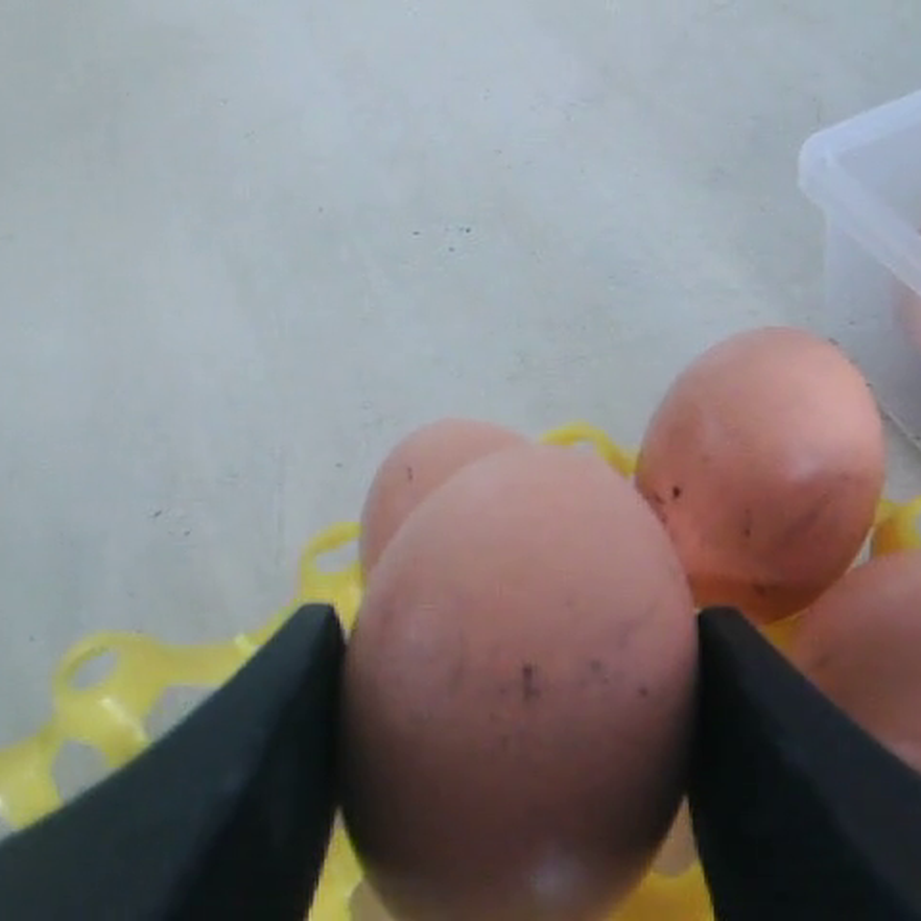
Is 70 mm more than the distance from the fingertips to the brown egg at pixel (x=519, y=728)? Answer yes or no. yes
